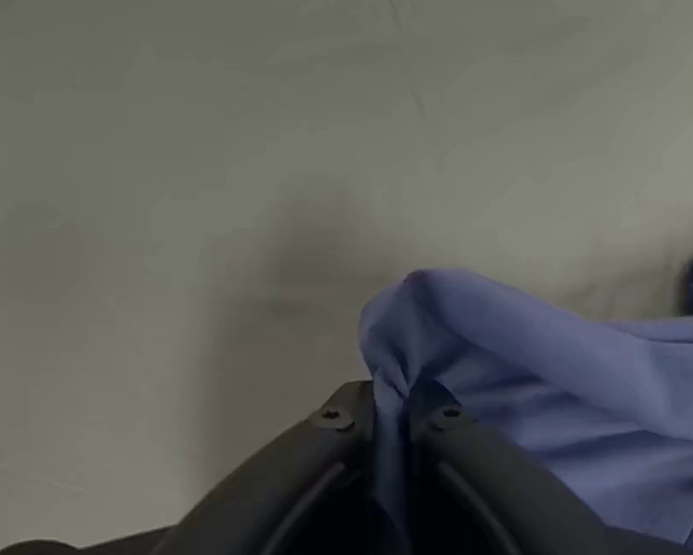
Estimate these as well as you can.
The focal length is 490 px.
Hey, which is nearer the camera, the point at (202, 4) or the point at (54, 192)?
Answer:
point at (54, 192)
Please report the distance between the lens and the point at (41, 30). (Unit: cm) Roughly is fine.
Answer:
48
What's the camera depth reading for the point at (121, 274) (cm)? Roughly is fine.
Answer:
32
